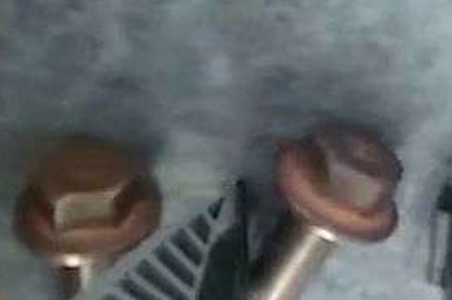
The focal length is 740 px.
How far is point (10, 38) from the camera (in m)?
0.114
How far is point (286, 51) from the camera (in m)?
0.118
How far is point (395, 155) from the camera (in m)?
0.118
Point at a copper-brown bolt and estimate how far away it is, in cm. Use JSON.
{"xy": [88, 206], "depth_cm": 11.2}
